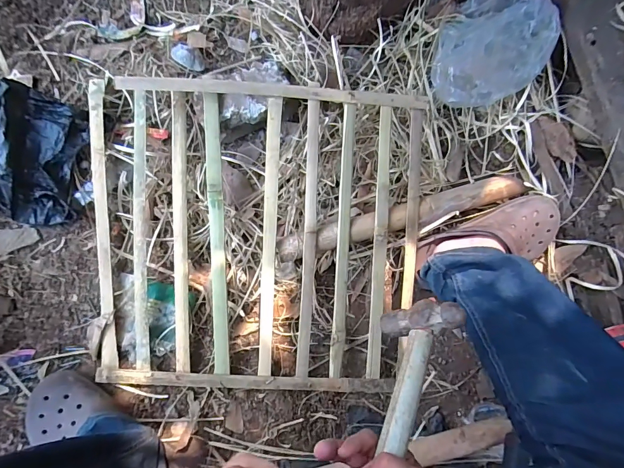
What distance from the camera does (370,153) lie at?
64.2cm

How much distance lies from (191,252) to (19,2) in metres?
0.584

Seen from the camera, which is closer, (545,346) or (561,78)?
(545,346)

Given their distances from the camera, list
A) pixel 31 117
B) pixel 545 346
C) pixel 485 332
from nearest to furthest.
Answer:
pixel 545 346 < pixel 485 332 < pixel 31 117

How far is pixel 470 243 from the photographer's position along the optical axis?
1.996 ft

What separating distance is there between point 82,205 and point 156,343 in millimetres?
272

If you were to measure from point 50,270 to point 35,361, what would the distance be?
5.72 inches

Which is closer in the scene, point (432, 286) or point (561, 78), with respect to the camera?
point (432, 286)

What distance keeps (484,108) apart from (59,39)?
81.2 cm

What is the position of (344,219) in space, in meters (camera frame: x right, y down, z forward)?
(0.055, -0.024, 0.614)

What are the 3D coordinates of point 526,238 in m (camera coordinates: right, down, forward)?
(0.358, 0.007, 0.611)

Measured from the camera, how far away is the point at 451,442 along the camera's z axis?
57.0 cm

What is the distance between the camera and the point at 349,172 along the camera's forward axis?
61.3 centimetres

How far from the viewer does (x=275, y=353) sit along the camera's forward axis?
0.624m

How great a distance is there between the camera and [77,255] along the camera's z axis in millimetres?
626

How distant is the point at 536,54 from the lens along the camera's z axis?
26.17 inches

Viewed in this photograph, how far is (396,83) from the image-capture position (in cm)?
69.8

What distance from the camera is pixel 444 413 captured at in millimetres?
640

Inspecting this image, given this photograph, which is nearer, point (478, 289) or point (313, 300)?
point (478, 289)

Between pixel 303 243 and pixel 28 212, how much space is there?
1.504ft

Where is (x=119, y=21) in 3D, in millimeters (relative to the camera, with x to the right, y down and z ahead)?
(-361, -398, 687)

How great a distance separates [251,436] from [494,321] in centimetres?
42.3

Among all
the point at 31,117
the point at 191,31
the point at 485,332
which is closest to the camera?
the point at 485,332
